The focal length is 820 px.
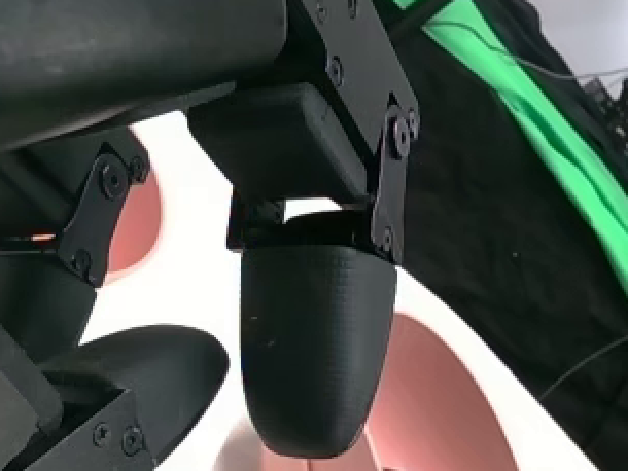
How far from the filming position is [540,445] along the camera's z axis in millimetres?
628

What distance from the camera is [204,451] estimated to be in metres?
0.32

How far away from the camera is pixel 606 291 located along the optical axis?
943 mm

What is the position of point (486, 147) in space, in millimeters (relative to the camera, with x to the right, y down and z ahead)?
(189, -97, 905)

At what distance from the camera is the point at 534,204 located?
36.19 inches

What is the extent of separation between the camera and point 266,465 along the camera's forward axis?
31.7cm

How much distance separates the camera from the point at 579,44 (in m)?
2.02

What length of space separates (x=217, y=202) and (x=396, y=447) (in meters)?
0.17

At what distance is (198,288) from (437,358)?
11.7 cm

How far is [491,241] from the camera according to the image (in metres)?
0.94

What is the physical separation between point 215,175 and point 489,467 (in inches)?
8.91

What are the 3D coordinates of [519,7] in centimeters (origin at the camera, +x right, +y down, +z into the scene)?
(32.5, -36.2, 131.1)

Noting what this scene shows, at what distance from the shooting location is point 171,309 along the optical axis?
0.36 metres

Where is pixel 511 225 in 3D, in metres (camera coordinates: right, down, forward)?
(0.223, -0.011, 0.930)

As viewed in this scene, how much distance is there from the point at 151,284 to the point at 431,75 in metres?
0.60

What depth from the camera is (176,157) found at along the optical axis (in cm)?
45.3
